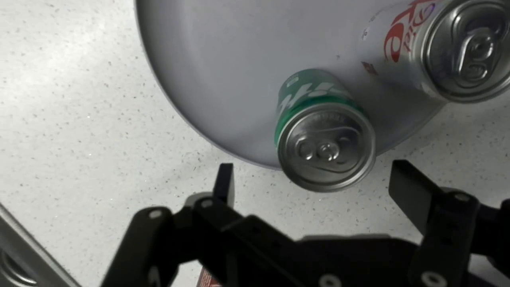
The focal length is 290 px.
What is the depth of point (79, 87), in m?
0.263
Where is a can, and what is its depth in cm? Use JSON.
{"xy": [324, 134], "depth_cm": 15.3}
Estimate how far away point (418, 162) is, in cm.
26.8
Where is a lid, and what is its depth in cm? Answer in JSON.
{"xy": [466, 58], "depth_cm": 13.1}
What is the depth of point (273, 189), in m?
0.286
